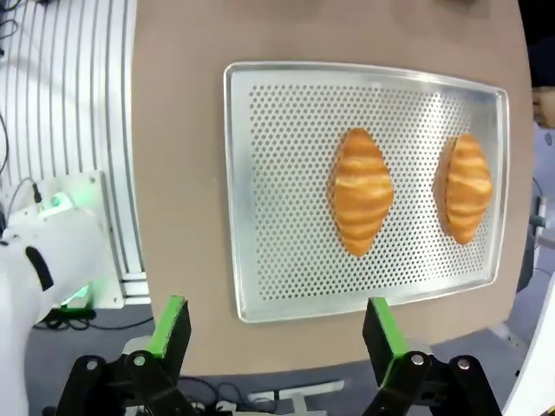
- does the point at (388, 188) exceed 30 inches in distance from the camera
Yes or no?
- no
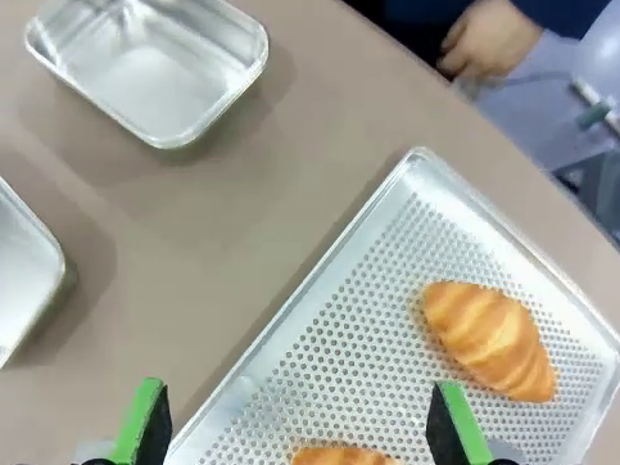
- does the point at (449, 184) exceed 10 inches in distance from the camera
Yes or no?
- yes
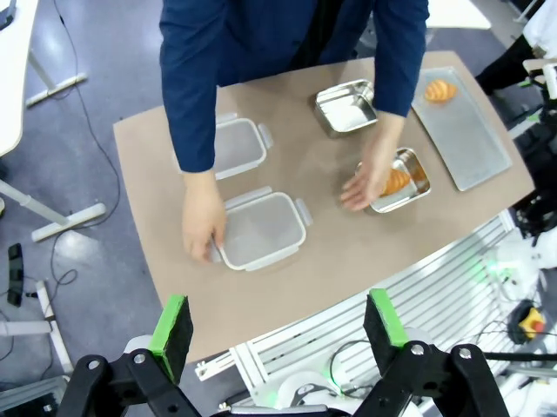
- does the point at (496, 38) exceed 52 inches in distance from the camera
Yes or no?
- yes
